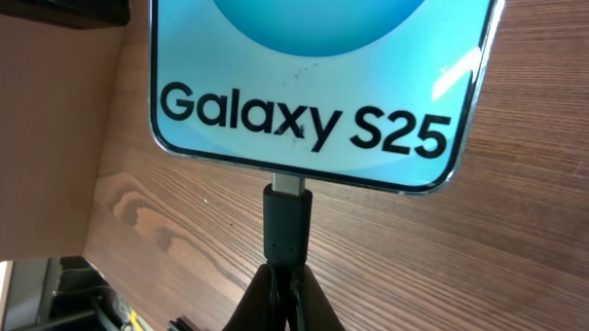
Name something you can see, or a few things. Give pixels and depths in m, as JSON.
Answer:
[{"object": "charger connector", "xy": [287, 222], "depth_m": 0.083}]

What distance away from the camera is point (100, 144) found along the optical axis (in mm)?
721

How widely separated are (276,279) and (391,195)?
0.866ft

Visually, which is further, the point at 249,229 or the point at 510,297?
the point at 249,229

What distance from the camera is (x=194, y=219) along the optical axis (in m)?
0.505

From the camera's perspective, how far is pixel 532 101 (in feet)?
0.877

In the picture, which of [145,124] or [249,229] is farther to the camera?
[145,124]

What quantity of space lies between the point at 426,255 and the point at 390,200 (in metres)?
0.062

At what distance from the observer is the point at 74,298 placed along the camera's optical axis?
219.6 centimetres

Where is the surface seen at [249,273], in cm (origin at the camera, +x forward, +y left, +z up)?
(42.8, 6.1, -14.6)

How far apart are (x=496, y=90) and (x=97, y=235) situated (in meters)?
0.781

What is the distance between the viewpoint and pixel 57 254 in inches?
27.66

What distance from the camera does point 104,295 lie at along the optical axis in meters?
2.230

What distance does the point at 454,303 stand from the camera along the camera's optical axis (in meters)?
0.287

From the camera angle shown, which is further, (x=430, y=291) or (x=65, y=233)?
(x=65, y=233)

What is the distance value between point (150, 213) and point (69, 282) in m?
2.201

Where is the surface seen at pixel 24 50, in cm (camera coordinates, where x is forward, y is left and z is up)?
(57.9, 51.4, 22.0)

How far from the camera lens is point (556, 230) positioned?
0.252m
